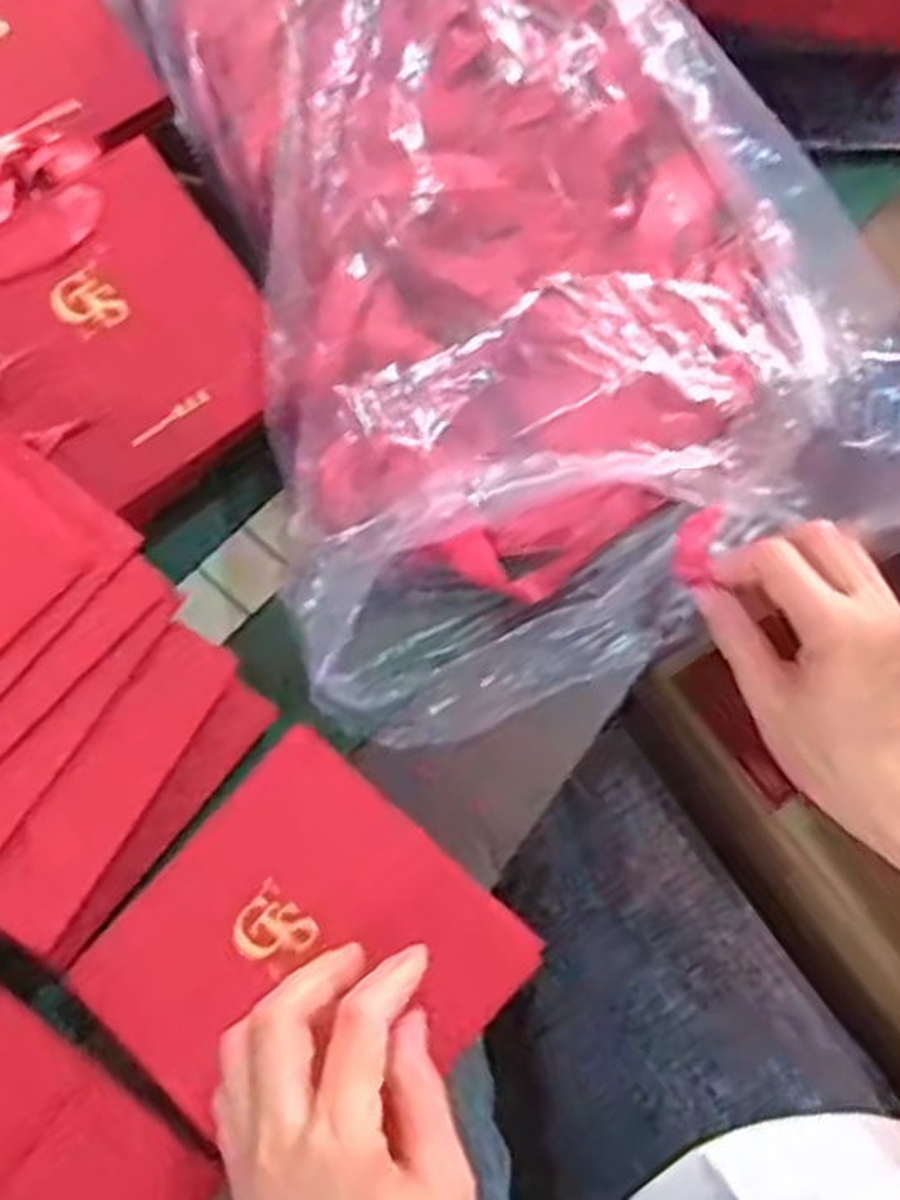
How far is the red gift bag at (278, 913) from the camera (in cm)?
42.9
